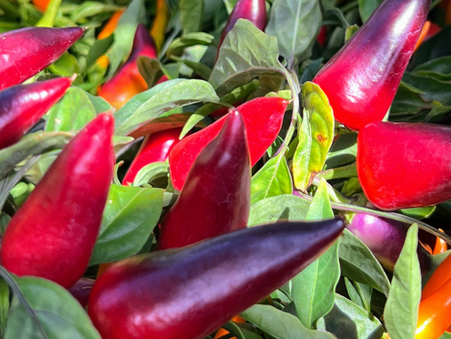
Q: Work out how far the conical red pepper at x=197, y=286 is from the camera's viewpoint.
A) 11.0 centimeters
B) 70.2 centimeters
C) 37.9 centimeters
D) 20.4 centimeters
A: D
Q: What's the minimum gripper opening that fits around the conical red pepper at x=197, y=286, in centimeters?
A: 1.6 centimeters
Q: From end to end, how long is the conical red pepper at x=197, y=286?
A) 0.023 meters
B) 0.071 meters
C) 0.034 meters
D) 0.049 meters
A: D
